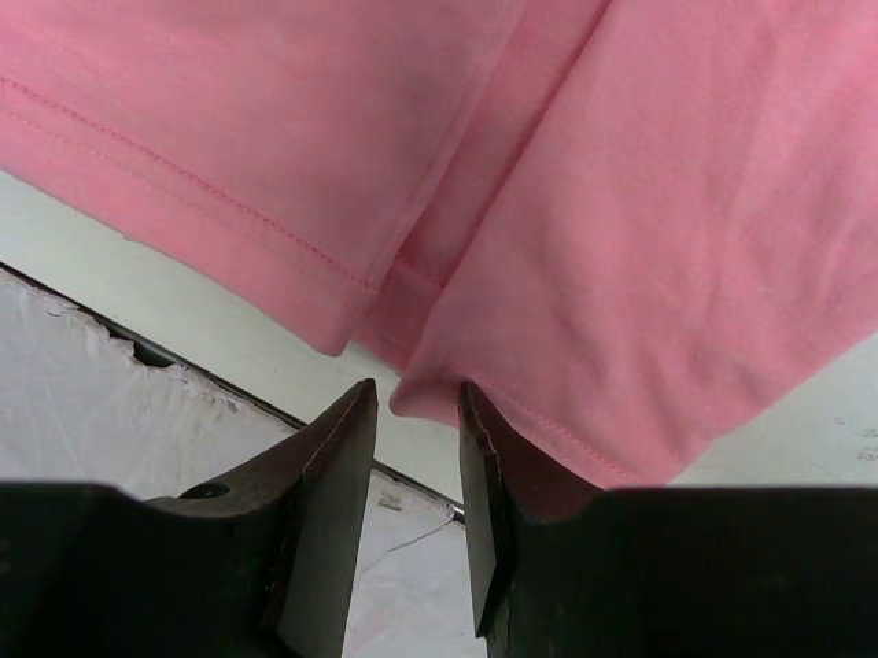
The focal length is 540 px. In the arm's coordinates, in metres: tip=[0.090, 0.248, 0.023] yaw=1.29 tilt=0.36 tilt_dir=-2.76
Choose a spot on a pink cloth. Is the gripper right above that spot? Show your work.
Pink cloth: pixel (593, 209)
Spot straight below the gripper: (419, 389)
Offset right in the picture ≈ 0.039 m
Offset up in the picture ≈ 0.056 m
Picture right, in the arm's axes = (cos(yaw), sin(yaw)) = (cos(1.29), sin(1.29)) = (0.277, 0.961)
Picture up, in the arm's axes = (-sin(yaw), cos(yaw)) = (-0.961, 0.277)
Move = offset right × picture right + offset up × picture up = 0.039 × (0.277, 0.961) + 0.056 × (-0.961, 0.277) = (-0.043, 0.053) m
Target = tip + move = (0.090, 0.248) + (-0.043, 0.053) = (0.047, 0.301) m
Distance to move = √((-0.043)² + 0.053²) = 0.068 m
Lined up (within 0.02 m)? 0.068 ≥ 0.02, so no
